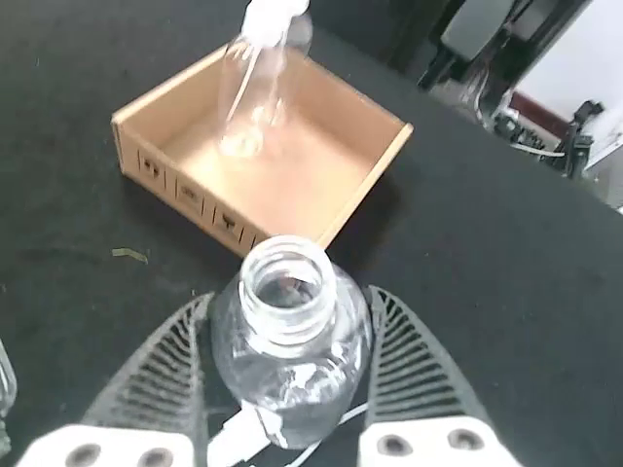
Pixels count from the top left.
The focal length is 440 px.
What's the range from the camera to pixel (x=548, y=334)?
A: 0.323 metres B: 0.174 metres C: 0.094 metres D: 0.051 metres
Answer: A
I want to know how far pixel (x=41, y=421) is from the camera.
A: 0.079 metres B: 0.385 metres C: 0.227 metres D: 0.133 metres
Answer: C
How far from pixel (x=548, y=334) is pixel (x=593, y=360)?
A: 0.037 metres B: 0.018 metres
Answer: A
How far off is pixel (x=413, y=271) from whoever took this picture?
A: 0.321 metres B: 0.080 metres C: 0.161 metres D: 0.040 metres
Answer: A
Given 0.16 metres, is pixel (x=76, y=335) nearer the camera than that?
A: Yes B: No
Answer: B
